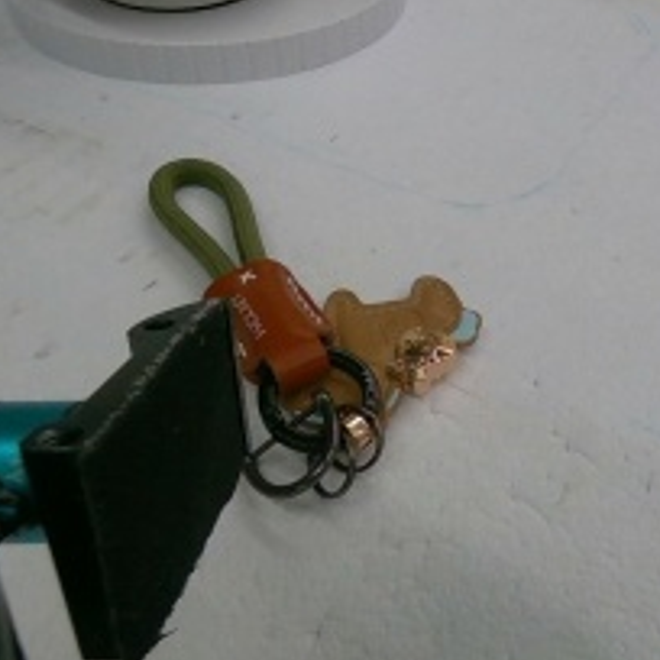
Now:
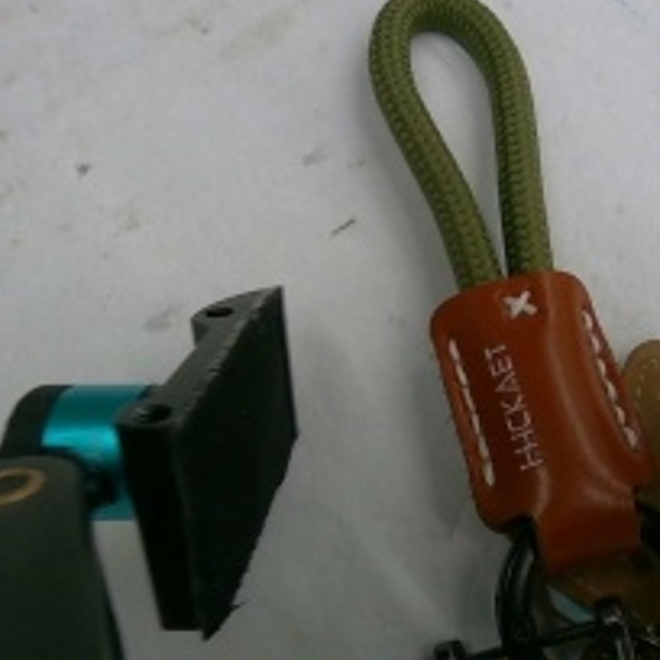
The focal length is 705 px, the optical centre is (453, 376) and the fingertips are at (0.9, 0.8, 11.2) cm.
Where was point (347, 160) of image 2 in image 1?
[146, 254]
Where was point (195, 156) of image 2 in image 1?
[51, 272]
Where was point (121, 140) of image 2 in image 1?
[2, 274]
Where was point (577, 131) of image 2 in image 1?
[284, 213]
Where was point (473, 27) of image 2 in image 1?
[210, 175]
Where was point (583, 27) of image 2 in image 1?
[279, 166]
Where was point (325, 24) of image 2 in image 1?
[121, 195]
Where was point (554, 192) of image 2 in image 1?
[274, 242]
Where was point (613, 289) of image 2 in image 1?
[316, 279]
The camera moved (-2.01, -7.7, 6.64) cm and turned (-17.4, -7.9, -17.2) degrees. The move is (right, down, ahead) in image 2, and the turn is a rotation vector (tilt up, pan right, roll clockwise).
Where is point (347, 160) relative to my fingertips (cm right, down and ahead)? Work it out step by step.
In image 1: (146, 254)
Lens distortion: small
Without the rotation = (146, 254) rotated by (17.4, 7.9, 17.2) degrees = (311, -53)
Shift in y = -53 − 160 = -213 px
Pixels from centre = -53 − 376 = -429 px
Depth = (focal length × move down − pixels from centre × move ahead) / shift = (705 × (-7.7) − (-429) × 6.64) / (-213) = (-5428.5 − (-2848.56)) / (-213) = -2579.94 / (-213) = 12.1 cm
Right of the camera = (x − centre x) × depth / focal length = (347 − 453) × 12.1 / 705 = -1.8 cm
Down from the camera = (y − centre y) × depth / focal length = (160 − 376) × 12.1 / 705 = -3.7 cm
From the fingertips = (right, down, depth) − fingertips = (-1.8, -3.7, 12.1) − (0.9, 0.8, 11.2) = (-2.7, -4.5, 0.9) cm
Would closing now pinch that exact spot? no
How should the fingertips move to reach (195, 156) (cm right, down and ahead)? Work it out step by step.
In image 1: (51, 272)
Lens distortion: small
Without the rotation = (51, 272) rotated by (17.4, 7.9, 17.2) degrees = (214, -58)
Shift in y = -58 − 156 = -214 px
Pixels from centre = -58 − 376 = -434 px
Depth = (focal length × move down − pixels from centre × move ahead) / shift = (705 × (-7.7) − (-434) × 6.64) / (-214) = (-5428.5 − (-2881.76)) / (-214) = -2546.74 / (-214) = 11.9 cm
Right of the camera = (x − centre x) × depth / focal length = (195 − 453) × 11.9 / 705 = -4.4 cm
Down from the camera = (y − centre y) × depth / focal length = (156 − 376) × 11.9 / 705 = -3.7 cm
From the fingertips = (right, down, depth) − fingertips = (-4.4, -3.7, 11.9) − (0.9, 0.8, 11.2) = (-5.3, -4.5, 0.7) cm
Would closing now pinch that exact spot? no
